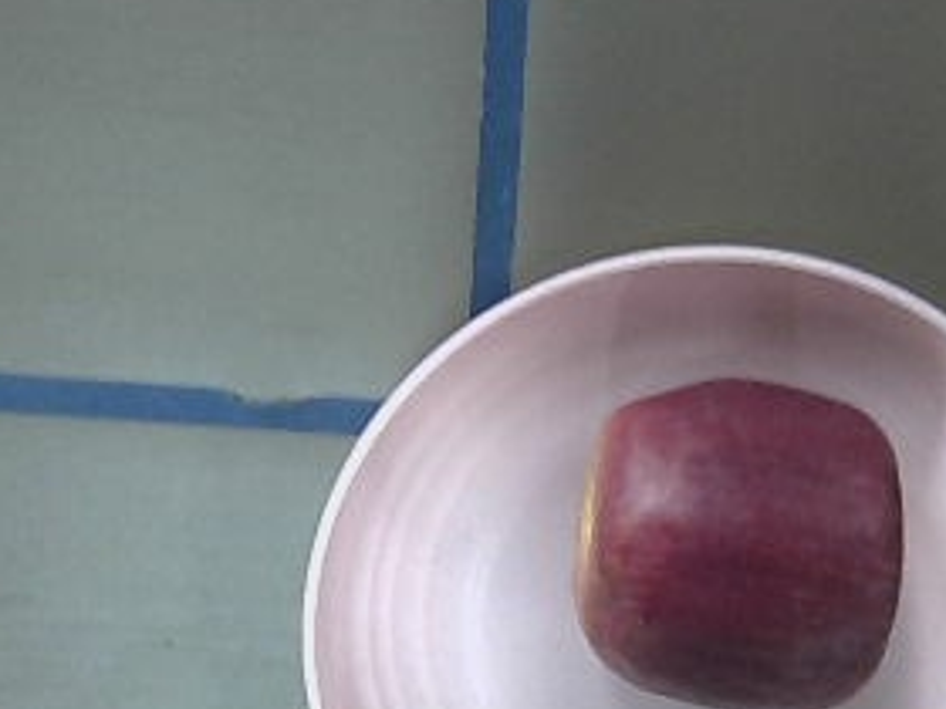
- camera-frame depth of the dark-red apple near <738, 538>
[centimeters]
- about 32.2 centimeters
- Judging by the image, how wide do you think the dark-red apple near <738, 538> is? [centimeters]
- about 6.8 centimeters
